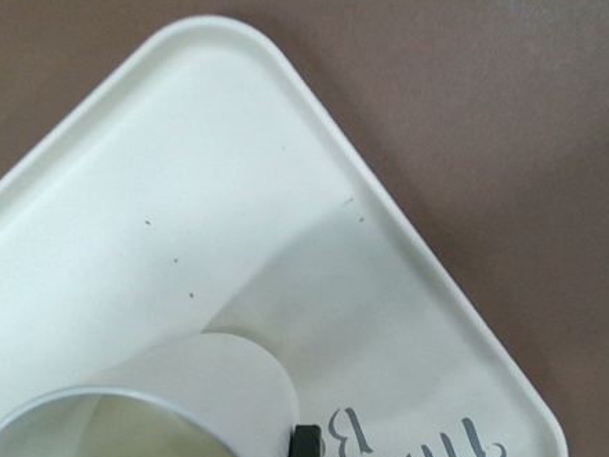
Q1. How far is the surface at x=526, y=442 from where the picture was taken (metres)?
A1. 0.19 meters

Q2. What's the distance to the surface at x=428, y=104 from the camera position (metres)?
A2. 0.19 meters

Q3. Estimate how far from the lens the surface at x=482, y=362 is. Measure in metres.
A3. 0.19 meters

Q4. The surface at x=339, y=137 — depth (metres)?
A4. 0.19 meters

Q5. I want to know how far the surface at x=388, y=202 is from the camera. Measure in metres.
A5. 0.19 meters

